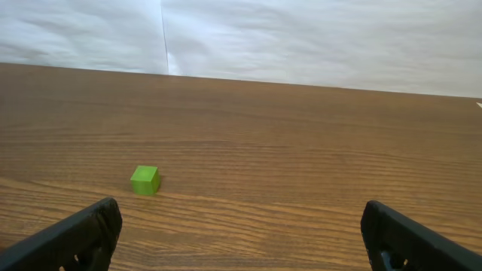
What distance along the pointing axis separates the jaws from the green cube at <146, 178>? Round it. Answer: I'd say 18 cm.
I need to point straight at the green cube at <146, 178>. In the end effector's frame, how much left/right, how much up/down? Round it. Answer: Shift 12 cm left and 12 cm down.
